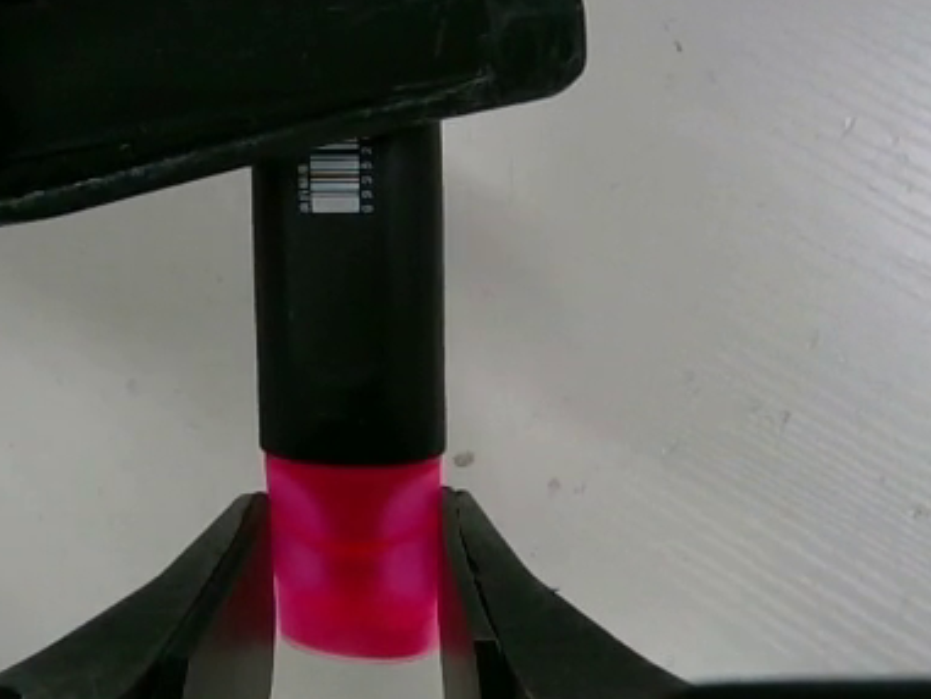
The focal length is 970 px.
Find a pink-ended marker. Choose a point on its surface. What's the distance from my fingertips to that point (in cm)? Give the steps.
Where the fingertips would meet: at (359, 513), depth ≈ 14.9 cm
Pink-ended marker: at (348, 216), depth ≈ 12.8 cm
Forward = object depth - fingertip depth = 12.8 - 14.9 = -2.1 cm
Right of the fingertips ≈ -0.1 cm
Down from the fingertips ≈ -4.2 cm
Total distance = √(forward² + right² + down²) = √((-2.1)² + (-0.1)² + (-4.2)²) = 4.7 cm
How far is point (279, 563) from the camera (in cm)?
14.0
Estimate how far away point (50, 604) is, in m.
0.303
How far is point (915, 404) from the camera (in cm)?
21.3
